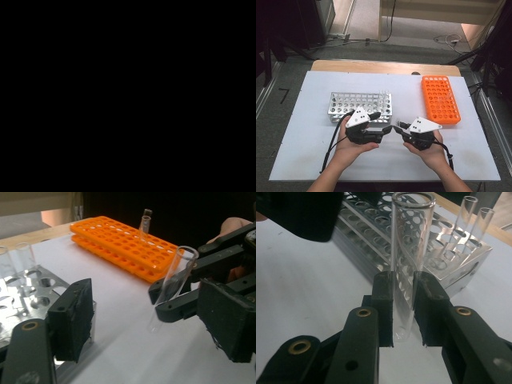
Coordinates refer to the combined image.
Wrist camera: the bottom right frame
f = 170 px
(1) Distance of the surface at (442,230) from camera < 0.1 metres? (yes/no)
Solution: No.
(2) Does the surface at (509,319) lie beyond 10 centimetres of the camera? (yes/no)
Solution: Yes.
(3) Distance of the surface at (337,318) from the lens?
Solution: 0.207 metres.
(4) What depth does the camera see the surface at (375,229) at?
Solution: 0.209 metres.
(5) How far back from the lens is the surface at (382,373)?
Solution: 0.172 metres.
